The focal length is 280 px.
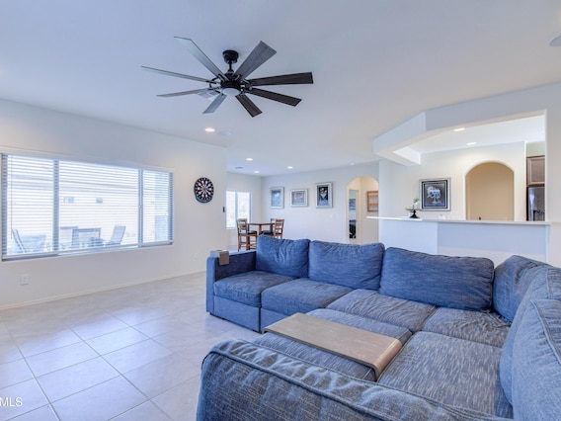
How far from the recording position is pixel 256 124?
14.0ft

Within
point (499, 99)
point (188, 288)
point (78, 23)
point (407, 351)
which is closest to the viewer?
point (407, 351)

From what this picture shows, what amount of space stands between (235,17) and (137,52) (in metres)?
0.98

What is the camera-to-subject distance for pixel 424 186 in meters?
6.54

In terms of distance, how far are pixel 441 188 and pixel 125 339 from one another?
21.2 ft

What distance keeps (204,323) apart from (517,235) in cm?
372

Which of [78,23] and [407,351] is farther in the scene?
[78,23]

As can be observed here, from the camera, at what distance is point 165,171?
4827 millimetres

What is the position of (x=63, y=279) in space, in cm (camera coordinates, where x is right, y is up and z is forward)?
(-294, -93, 368)

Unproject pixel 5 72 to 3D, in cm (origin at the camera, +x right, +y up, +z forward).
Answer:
(-266, 133, 260)

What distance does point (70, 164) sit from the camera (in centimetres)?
381

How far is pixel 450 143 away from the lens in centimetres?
563

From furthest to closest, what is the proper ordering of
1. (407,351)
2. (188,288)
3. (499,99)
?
(188,288) > (499,99) > (407,351)

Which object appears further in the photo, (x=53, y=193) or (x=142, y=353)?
(x=53, y=193)

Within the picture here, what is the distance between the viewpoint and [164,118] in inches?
155

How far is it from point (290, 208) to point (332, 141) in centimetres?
448

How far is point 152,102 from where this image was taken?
3360 mm

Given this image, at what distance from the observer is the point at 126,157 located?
14.2ft

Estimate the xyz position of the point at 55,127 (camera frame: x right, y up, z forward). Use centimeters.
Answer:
(-302, 111, 364)

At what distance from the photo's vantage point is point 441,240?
3.97 m

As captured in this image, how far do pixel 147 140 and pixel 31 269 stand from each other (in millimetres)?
2414

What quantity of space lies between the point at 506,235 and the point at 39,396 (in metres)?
4.69

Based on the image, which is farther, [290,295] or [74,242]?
[74,242]
